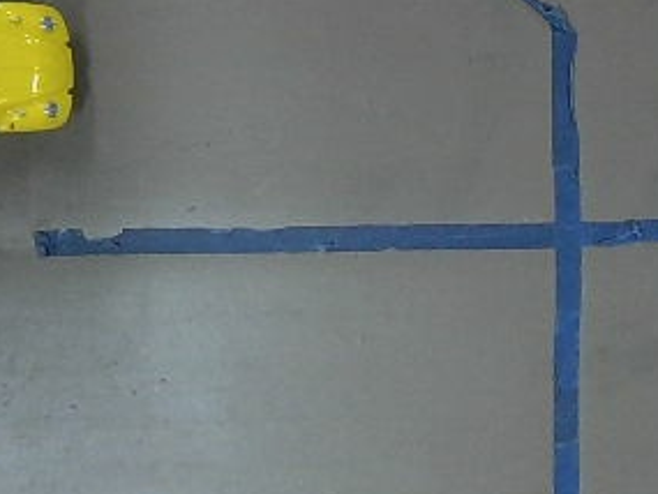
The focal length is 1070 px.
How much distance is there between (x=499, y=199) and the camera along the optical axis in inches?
16.28

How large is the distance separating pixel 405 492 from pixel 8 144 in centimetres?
21.0

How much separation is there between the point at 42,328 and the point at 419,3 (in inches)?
7.79

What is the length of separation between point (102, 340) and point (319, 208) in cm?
10.3

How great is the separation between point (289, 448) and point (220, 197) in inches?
4.15

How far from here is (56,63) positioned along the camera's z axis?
40.0 centimetres

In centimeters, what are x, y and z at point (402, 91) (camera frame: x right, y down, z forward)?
(2.9, -6.0, 41.2)

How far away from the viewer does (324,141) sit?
41.9 cm

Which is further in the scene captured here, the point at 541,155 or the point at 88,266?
the point at 88,266

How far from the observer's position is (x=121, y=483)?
0.448 m

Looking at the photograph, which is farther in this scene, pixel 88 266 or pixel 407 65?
pixel 88 266

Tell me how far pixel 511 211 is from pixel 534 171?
0.018 metres

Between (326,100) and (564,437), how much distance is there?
0.540 feet

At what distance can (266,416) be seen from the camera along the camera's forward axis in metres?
0.437

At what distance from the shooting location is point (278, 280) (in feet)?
1.406

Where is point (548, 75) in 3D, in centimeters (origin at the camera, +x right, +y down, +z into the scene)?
(8.4, -6.6, 40.5)

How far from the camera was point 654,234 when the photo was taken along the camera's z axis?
0.408 metres

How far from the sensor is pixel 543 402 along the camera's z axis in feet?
1.386

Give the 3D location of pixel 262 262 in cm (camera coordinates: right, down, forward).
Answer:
(-2.6, 0.6, 42.8)

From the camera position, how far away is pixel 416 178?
41.6 cm
